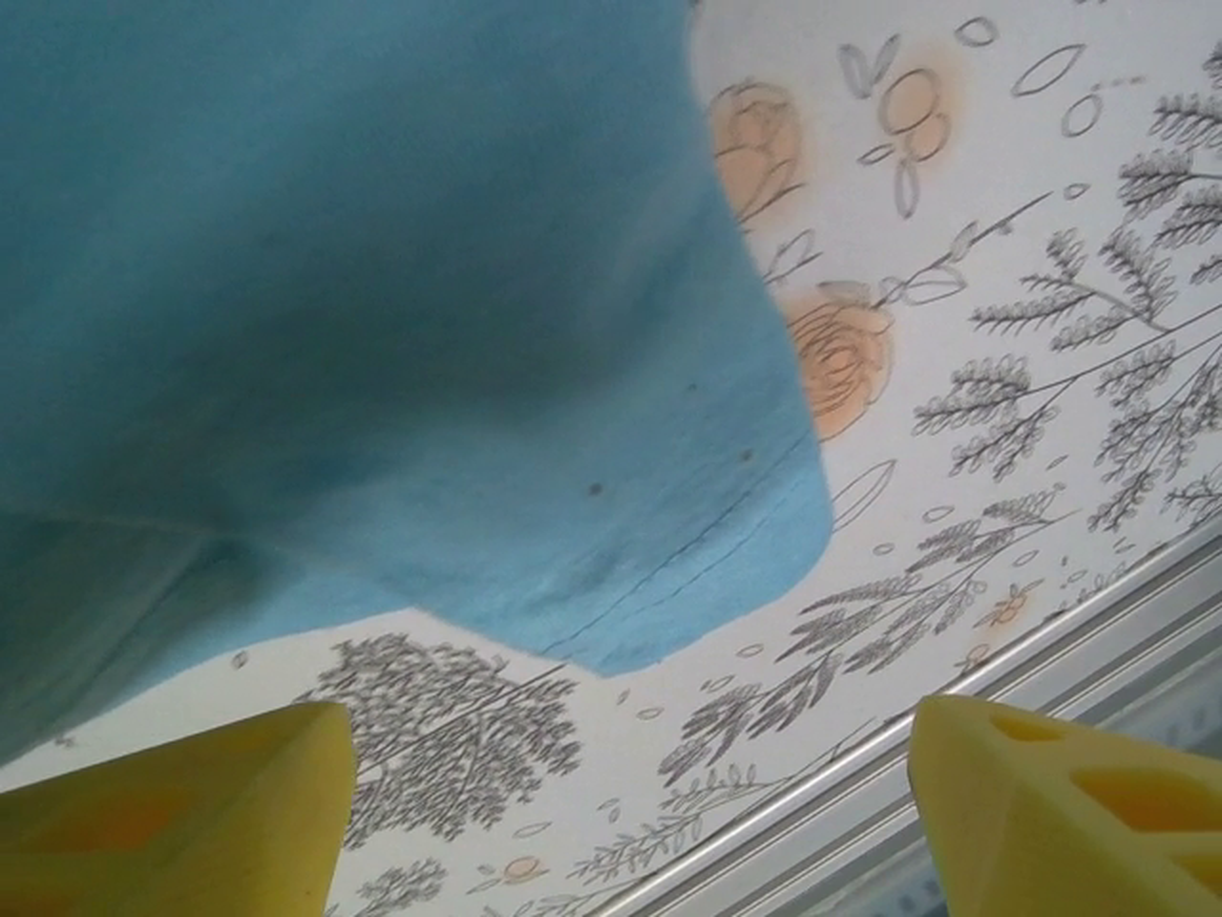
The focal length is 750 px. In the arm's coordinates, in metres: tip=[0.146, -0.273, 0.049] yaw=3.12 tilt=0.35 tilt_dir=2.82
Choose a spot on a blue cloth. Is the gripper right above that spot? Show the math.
Blue cloth: pixel (388, 316)
Spot straight below the gripper: (555, 560)
Error right in the image: about -0.019 m
Error up in the image: about 0.046 m
Image right, in the arm's axes = (cos(yaw), sin(yaw)) = (cos(3.12), sin(3.12)) = (-1.000, 0.022)
Image up, in the arm's axes = (-sin(yaw), cos(yaw)) = (-0.022, -1.000)
Move = error right * image right + error up * image up = -0.019 * (-1.000, 0.022) + 0.046 * (-0.022, -1.000) = (0.018, -0.046) m
New position = tip + move = (0.146, -0.273) + (0.018, -0.046) = (0.164, -0.319) m
Distance to move = sqrt(0.018^2 + (-0.046)^2) = 0.049 m
Lined up (within 0.02 m)? 0.049 >= 0.02, so no
